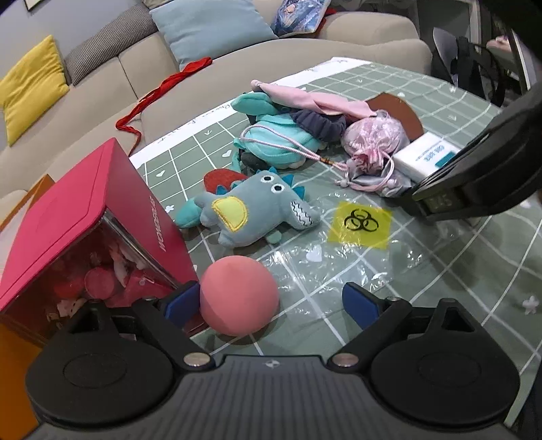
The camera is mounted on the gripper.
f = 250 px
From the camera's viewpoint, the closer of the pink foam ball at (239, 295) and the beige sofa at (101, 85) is the pink foam ball.
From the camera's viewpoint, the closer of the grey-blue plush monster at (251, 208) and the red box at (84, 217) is the red box.
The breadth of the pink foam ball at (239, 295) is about 4.8 centimetres.
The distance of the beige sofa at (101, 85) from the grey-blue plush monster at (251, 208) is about 114.5 centimetres.
